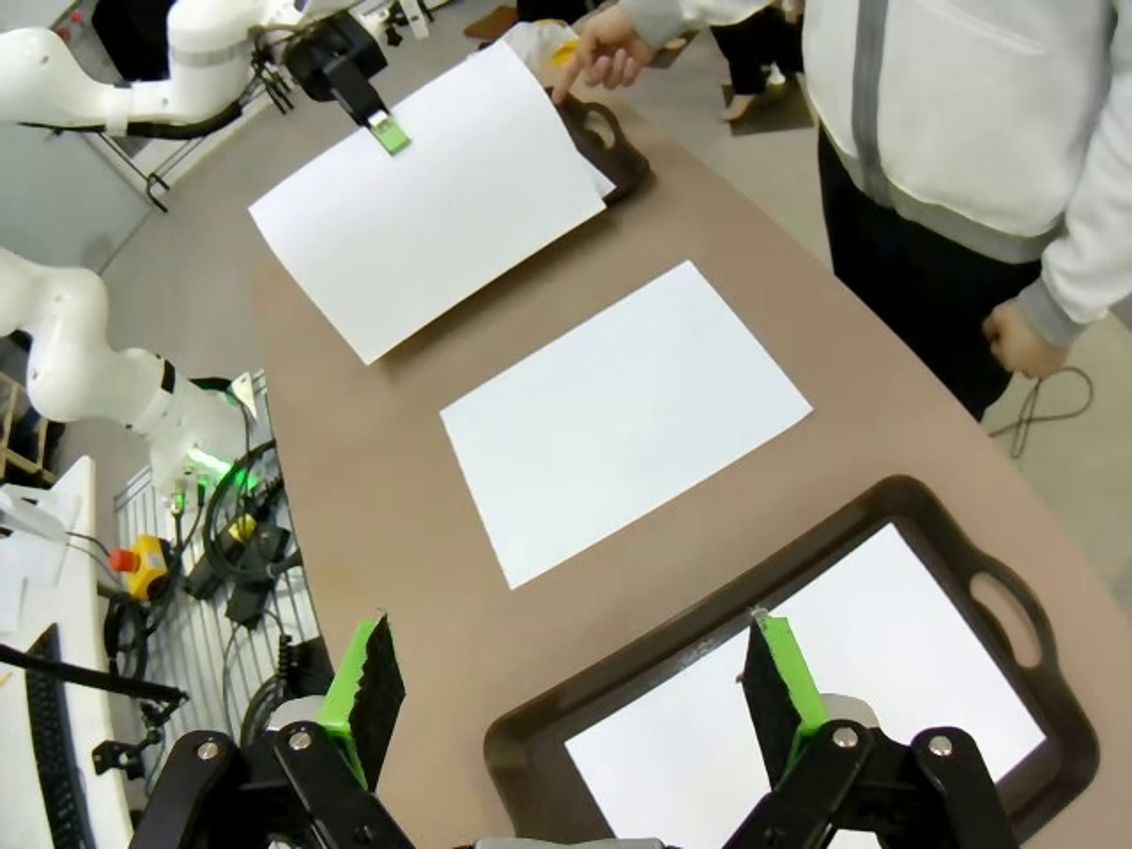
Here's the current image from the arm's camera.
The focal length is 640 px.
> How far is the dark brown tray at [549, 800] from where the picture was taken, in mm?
Close to 434 millimeters.
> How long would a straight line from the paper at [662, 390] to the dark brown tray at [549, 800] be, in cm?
Looks like 36.0 centimeters.
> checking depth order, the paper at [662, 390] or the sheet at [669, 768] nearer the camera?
The sheet, it seems.
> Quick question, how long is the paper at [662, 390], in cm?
It measures roughly 29.4 centimeters.
